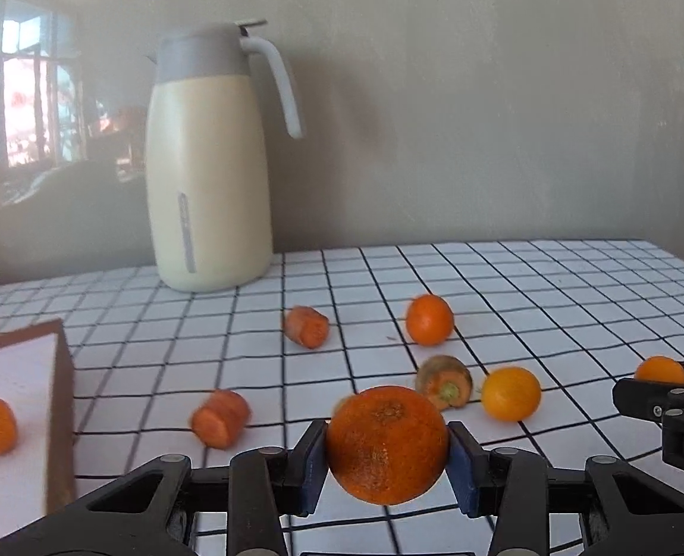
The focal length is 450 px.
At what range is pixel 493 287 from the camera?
445mm

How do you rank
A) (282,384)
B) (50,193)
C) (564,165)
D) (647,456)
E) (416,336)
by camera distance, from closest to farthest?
(647,456) → (282,384) → (416,336) → (50,193) → (564,165)

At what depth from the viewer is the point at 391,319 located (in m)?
0.386

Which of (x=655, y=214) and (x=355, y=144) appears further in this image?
(x=655, y=214)

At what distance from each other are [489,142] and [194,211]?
39.6 centimetres

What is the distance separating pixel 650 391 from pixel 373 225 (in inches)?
18.29

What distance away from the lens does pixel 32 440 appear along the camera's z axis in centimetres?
23.2

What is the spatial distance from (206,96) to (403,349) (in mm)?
298

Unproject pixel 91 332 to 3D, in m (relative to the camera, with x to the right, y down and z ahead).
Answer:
(-0.242, 0.045, 0.378)

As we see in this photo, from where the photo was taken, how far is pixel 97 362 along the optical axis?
0.329 metres

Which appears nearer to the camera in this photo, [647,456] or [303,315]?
[647,456]

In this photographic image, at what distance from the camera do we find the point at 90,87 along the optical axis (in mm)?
487

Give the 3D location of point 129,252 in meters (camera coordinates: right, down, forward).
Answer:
(-0.295, -0.041, 0.568)

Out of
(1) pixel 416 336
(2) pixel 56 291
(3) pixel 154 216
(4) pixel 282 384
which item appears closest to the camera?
(4) pixel 282 384

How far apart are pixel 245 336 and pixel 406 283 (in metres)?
0.181

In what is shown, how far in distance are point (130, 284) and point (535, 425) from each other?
44.6 centimetres

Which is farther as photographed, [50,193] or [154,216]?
[50,193]

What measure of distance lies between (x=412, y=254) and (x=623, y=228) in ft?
1.306

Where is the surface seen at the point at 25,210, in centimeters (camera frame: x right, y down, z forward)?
(-46.6, -11.1, 52.7)

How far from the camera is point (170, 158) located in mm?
405

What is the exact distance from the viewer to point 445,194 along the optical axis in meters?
0.592

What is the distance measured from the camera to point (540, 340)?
1.126 ft

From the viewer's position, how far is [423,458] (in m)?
0.121
